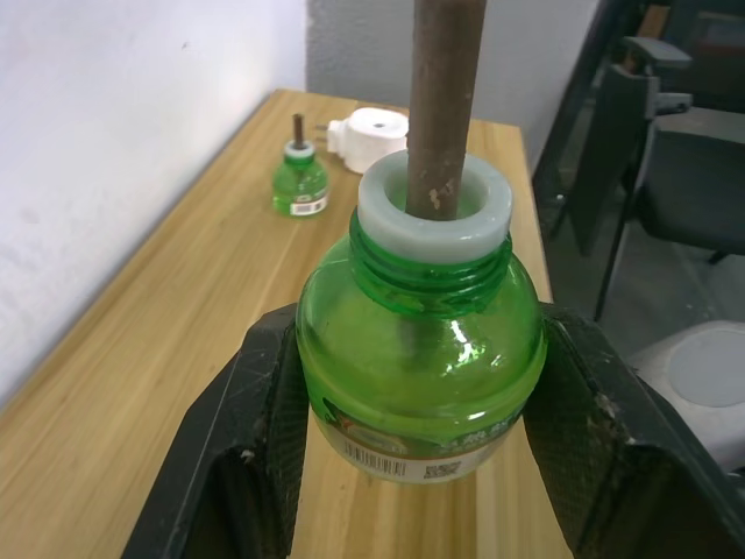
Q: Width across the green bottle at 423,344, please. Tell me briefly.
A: Somewhere near 4.0 cm.
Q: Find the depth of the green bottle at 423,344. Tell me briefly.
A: Estimated at 6.5 cm.
